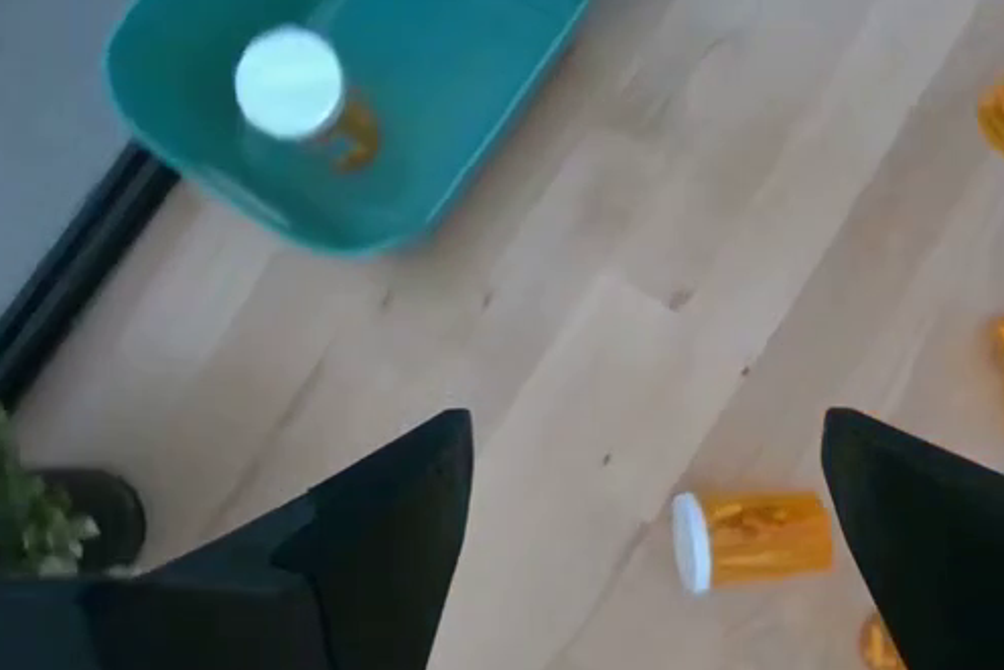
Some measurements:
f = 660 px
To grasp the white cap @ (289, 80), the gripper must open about 4.4 cm.
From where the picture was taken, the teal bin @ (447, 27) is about 34.4 cm away.
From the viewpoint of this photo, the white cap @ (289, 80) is 27.2 cm away.
